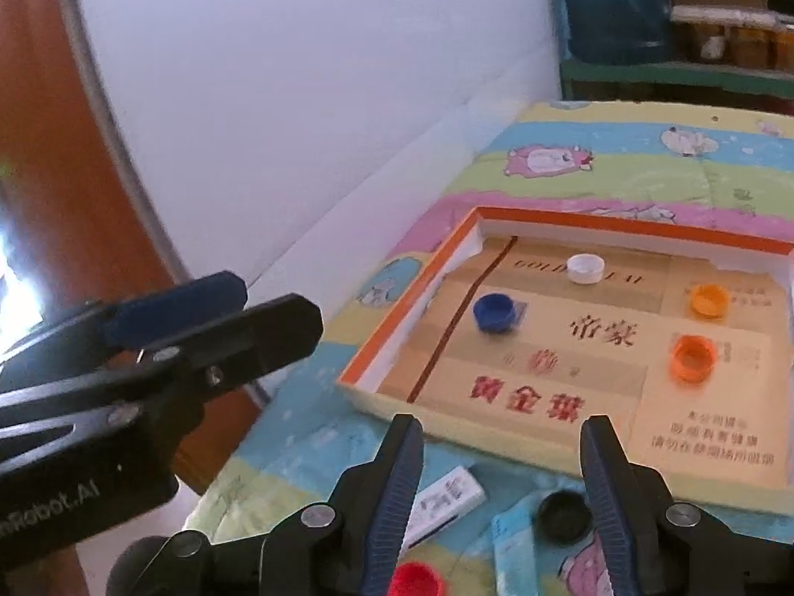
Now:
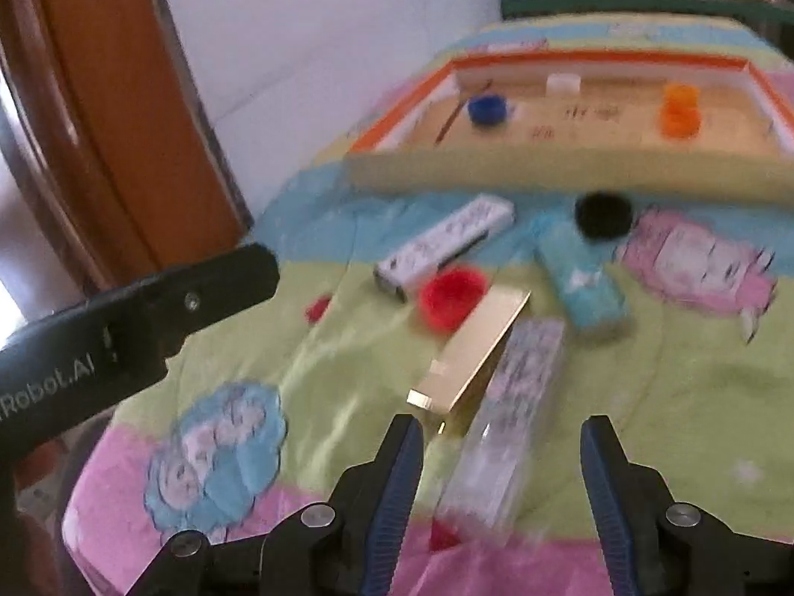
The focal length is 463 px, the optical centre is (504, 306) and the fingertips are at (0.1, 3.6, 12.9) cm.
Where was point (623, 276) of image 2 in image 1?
[563, 594]
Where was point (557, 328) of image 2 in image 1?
out of view
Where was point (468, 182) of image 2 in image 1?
[452, 439]
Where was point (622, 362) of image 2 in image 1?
out of view
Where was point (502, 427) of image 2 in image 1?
out of view
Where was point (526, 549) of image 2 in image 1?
out of view
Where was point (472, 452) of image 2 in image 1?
out of view
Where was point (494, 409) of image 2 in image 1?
out of view
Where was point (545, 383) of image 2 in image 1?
out of view
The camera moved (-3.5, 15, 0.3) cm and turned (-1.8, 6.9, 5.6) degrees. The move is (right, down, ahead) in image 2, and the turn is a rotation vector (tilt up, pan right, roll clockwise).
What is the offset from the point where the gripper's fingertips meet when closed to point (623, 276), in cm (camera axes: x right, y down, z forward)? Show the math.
In image 1: (563, 594)
Lens distortion: too large to triangulate
Estimated depth ≈ 20.4 cm
Right of the camera ≈ 5.4 cm
Down from the camera ≈ -1.4 cm
From the fingertips = (right, down, depth) - fingertips = (5.4, -1.4, 20.4) - (0.1, 3.6, 12.9) = (5.3, -5.0, 7.5) cm
Between the fingers? no
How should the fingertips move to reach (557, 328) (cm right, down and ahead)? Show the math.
In image 1: out of view, so can't triangulate
Estimated depth ≈ 16.4 cm
Right of the camera = (x - centre x) * depth / focal length = (557 - 504) * 16.4 / 463 = 1.9 cm
Down from the camera = (y - centre y) * depth / focal length = (328 - 306) * 16.4 / 463 = 0.8 cm
From the fingertips = (right, down, depth) - fingertips = (1.9, 0.8, 16.4) - (0.1, 3.6, 12.9) = (1.8, -2.8, 3.5) cm
Between the fingers? no
